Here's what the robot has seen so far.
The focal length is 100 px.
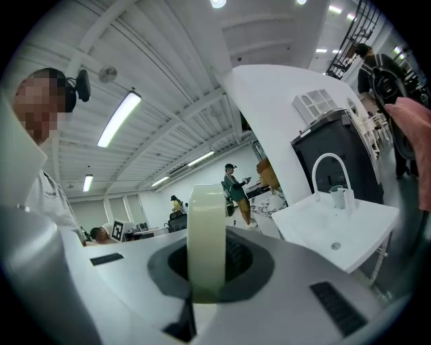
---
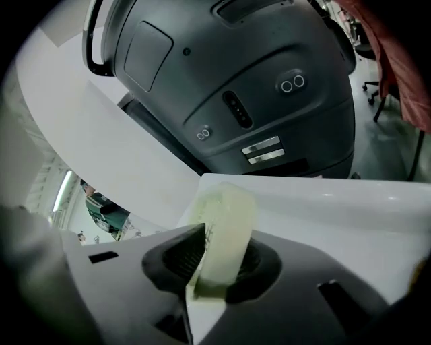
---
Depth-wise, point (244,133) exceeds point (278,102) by 0.08 m.
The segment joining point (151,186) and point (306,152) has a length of 0.45 m.
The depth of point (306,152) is 0.19 m.
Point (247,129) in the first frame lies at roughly 3.29 m from the camera.
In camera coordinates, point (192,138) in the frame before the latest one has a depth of 3.02 m.
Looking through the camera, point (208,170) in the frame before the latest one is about 4.58 m away.
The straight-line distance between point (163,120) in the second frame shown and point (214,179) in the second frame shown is 0.28 m.
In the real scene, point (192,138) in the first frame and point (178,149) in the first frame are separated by 0.65 m, point to point.
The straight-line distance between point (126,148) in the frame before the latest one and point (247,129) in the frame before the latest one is 3.68 m.
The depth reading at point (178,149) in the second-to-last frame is 3.26 m.
